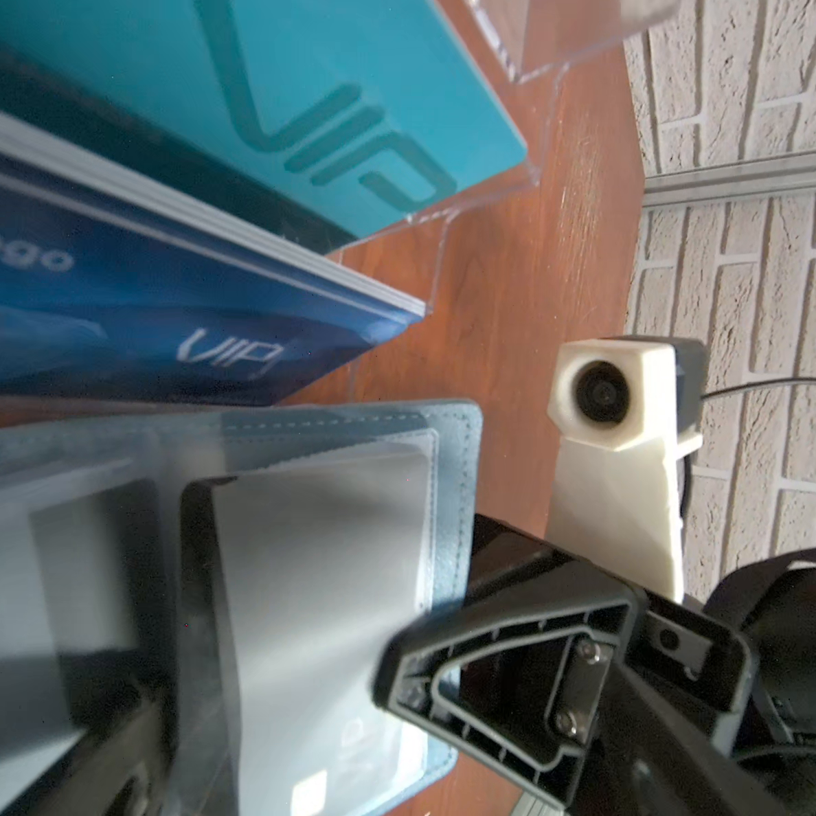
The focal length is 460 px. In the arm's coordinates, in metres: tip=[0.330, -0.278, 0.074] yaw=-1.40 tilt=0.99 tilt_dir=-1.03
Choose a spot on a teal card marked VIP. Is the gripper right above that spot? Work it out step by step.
Teal card marked VIP: pixel (348, 91)
Where the gripper would land: (339, 672)
Error right in the image ≈ -0.016 m
Error up in the image ≈ 0.098 m
Image right, in the arm's axes = (cos(yaw), sin(yaw)) = (cos(-1.40), sin(-1.40)) = (0.170, -0.985)
Image up, in the arm's axes = (-sin(yaw), cos(yaw)) = (0.985, 0.170)
Move = error right × image right + error up × image up = -0.016 × (0.170, -0.985) + 0.098 × (0.985, 0.170) = (0.094, 0.032) m
New position = tip + move = (0.330, -0.278) + (0.094, 0.032) = (0.424, -0.246) m
Length of the move = √(0.094² + 0.032²) = 0.099 m
Lined up (within 0.02 m)? 0.099 ≥ 0.02, so no
